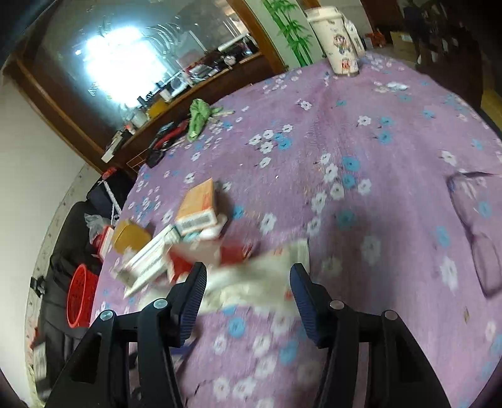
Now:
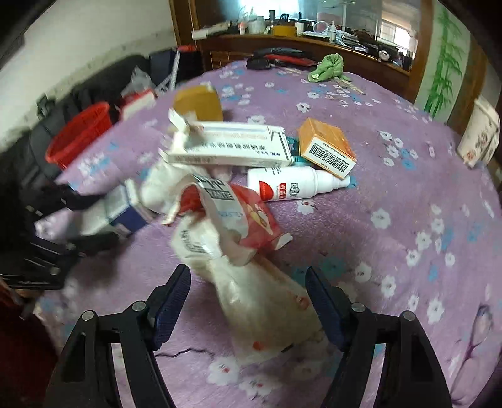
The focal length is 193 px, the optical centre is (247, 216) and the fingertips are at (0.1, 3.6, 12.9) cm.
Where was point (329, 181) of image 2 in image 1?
[211, 233]
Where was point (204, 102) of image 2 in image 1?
[130, 234]
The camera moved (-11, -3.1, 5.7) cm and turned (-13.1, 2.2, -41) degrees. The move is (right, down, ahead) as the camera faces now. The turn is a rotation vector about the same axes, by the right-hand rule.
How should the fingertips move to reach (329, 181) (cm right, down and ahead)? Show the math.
In image 1: (211, 233)
Lens distortion: small
With the camera's turn undone = (211, 233) rotated by (13.1, -2.2, 41) degrees = (216, 161)
Shift in x = 216 - 329 = -113 px
Pixels from centre = 216 - 247 = -31 px
Depth = (focal length · move right - pixels from centre · move ahead) / shift = (193 · (-11) - (-31) · 5.7) / (-113) = (-2123 - (-176.7)) / (-113) = -1946.3 / (-113) = 17.2 cm
Right of the camera ≈ 7.9 cm
Down from the camera ≈ -3.4 cm
Offset = (right, down, depth) - fingertips = (7.9, -3.4, 17.2) - (0.1, 3.6, 12.9) = (7.8, -7.0, 4.3) cm
If I closed now, would that point be between the fingertips? no
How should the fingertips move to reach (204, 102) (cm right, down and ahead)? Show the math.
In image 1: (130, 234)
Lens distortion: too large to triangulate
Depth by eye ≈ 21.1 cm
Right of the camera ≈ -5.5 cm
Down from the camera ≈ -14.7 cm
Offset = (right, down, depth) - fingertips = (-5.5, -14.7, 21.1) - (0.1, 3.6, 12.9) = (-5.6, -18.3, 8.2) cm
If I closed now, would that point be between the fingertips? no
